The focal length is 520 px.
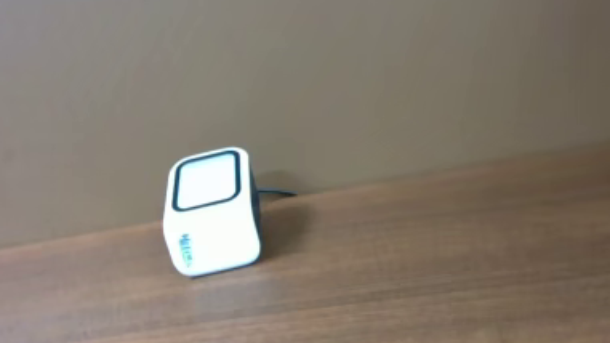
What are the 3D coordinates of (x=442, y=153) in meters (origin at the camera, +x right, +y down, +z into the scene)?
(0.165, -0.022, 0.611)

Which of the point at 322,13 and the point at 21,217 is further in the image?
the point at 21,217

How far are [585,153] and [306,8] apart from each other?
1.147 feet

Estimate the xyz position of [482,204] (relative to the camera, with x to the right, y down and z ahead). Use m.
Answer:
(0.182, 0.034, 0.517)

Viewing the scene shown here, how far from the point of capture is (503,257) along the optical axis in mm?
427

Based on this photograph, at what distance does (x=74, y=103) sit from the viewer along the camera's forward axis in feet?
2.085

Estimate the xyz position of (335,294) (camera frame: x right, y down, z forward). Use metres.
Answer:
(0.027, 0.105, 0.438)

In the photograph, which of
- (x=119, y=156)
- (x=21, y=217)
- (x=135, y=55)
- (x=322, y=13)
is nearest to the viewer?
(x=322, y=13)

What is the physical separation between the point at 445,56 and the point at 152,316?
40.1cm

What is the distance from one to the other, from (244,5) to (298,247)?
26.4cm

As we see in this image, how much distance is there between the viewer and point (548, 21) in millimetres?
541

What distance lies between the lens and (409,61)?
0.574 meters

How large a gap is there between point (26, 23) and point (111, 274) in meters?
0.293

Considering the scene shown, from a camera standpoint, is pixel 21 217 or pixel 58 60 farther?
pixel 21 217

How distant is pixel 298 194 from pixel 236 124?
11.5 cm

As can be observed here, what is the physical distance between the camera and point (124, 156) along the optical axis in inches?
25.84

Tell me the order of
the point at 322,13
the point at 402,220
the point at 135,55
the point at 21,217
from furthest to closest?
the point at 21,217 > the point at 135,55 > the point at 322,13 > the point at 402,220

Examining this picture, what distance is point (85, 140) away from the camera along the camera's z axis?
65.3 cm

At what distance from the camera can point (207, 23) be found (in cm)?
58.2

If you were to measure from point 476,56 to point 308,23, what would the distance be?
0.187 metres

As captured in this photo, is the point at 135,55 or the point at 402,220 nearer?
the point at 402,220

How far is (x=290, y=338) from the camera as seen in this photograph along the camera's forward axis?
0.399m

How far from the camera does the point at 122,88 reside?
622 millimetres
